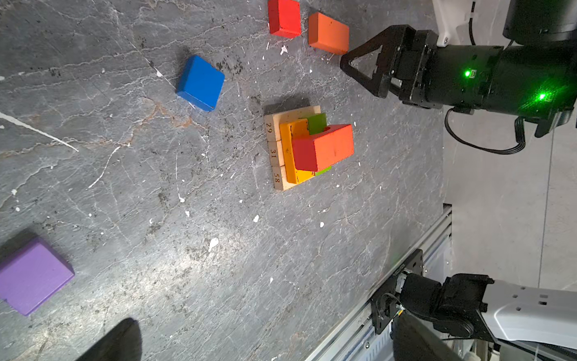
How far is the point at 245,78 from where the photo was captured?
25.7cm

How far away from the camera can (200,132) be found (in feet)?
0.754

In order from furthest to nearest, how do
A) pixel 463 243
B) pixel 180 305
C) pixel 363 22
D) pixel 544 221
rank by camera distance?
pixel 463 243, pixel 544 221, pixel 363 22, pixel 180 305

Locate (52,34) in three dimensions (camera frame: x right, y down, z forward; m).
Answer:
(-0.144, -0.083, 0.155)

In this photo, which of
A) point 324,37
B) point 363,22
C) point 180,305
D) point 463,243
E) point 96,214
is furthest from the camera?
point 463,243

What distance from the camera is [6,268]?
0.141 meters

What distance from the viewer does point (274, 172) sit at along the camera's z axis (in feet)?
0.949

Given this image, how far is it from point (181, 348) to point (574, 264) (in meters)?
0.798

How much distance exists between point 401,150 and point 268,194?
0.321 meters

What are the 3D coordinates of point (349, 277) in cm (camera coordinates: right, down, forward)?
(8.9, 13.6, 42.2)

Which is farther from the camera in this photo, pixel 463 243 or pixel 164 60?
pixel 463 243

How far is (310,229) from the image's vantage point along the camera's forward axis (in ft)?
1.137

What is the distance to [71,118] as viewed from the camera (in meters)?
0.165

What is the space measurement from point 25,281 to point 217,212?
136 mm

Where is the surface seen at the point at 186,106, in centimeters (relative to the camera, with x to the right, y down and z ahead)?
(-8.5, -5.7, 21.9)

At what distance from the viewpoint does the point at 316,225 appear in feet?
1.162

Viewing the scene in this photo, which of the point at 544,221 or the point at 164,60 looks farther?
the point at 544,221

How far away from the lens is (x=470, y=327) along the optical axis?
16.88 inches

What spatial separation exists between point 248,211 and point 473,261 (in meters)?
0.729

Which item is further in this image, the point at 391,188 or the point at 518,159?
the point at 518,159

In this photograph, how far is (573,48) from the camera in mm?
225

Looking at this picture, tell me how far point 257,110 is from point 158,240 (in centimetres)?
14.5

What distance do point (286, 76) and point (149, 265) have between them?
0.216 m
